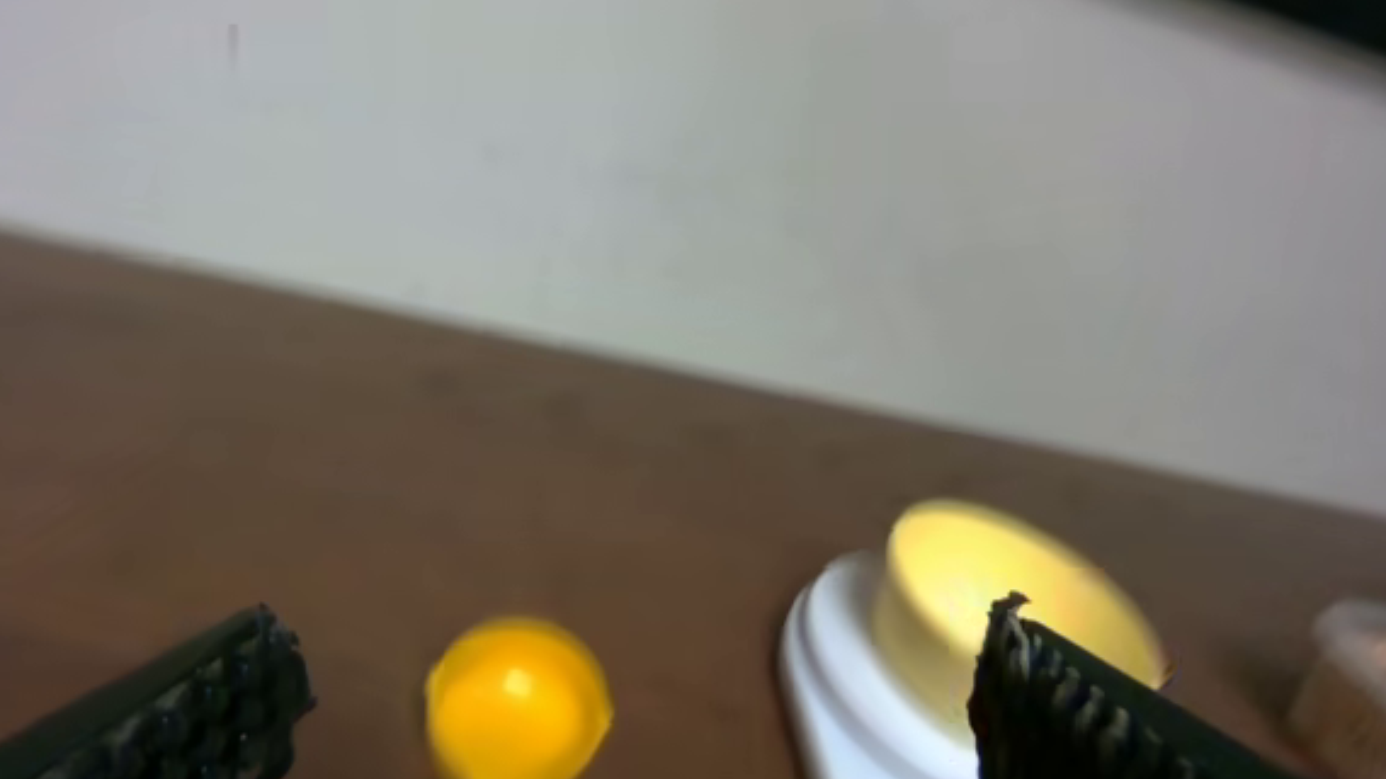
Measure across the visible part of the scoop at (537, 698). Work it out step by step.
True span ≈ 6.7 cm
Edge pixels: (434, 755), (599, 666)
Apparent span = √((599 − 434)² + (755 − 666)²) = 187 px
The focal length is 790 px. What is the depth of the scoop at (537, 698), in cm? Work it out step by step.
Depth = focal length × true span ÷ apparent span = 790 × 6.7 ÷ 187 = 28.3 cm
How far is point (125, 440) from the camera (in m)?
0.397
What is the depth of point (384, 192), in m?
0.570
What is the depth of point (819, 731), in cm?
32.8
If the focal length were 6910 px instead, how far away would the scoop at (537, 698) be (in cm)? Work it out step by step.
Depth = focal length × true span ÷ apparent span = 6910 × 6.7 ÷ 187 = 247.6 cm
